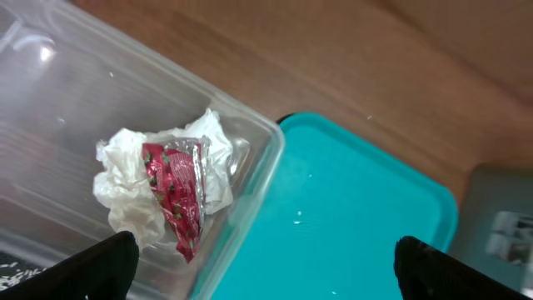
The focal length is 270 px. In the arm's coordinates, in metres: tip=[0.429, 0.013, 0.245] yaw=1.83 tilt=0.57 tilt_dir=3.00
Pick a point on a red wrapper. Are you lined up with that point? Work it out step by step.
Red wrapper: pixel (176, 158)
Spot straight below the gripper: (219, 191)
Error right in the image ≈ -0.044 m
Error up in the image ≈ 0.036 m
Image right, in the arm's axes = (cos(yaw), sin(yaw)) = (cos(1.83), sin(1.83)) = (-0.256, 0.967)
Image up, in the arm's axes = (-sin(yaw), cos(yaw)) = (-0.967, -0.256)
Move = error right · image right + error up · image up = -0.044 · (-0.256, 0.967) + 0.036 · (-0.967, -0.256) = (-0.024, -0.052) m
Goal = tip + move = (0.429, 0.013) + (-0.024, -0.052) = (0.405, -0.039) m
Length of the move = √((-0.024)² + (-0.052)²) = 0.057 m
Lined up (within 0.02 m)? 0.057 ≥ 0.02, so no
